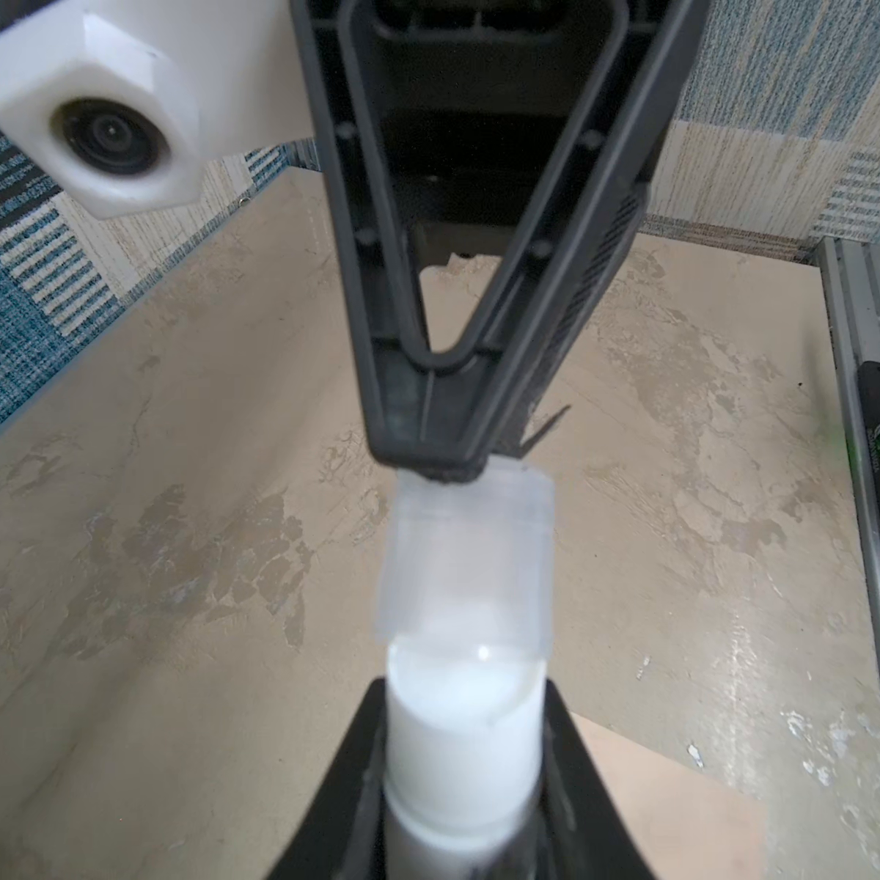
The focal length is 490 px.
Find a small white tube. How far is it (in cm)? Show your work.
Position in the image: (462, 754)
Edges: (386, 667), (547, 669)
Size in the image = sqrt((547 - 386)^2 + (669 - 667)^2) = 161 px
Actual size: about 2.2 cm
Depth = focal length * actual size / size in the image = 490 * 2.2 / 161 = 6.7 cm
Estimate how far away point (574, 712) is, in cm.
30.6
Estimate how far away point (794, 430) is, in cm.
43.1
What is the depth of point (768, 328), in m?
0.508
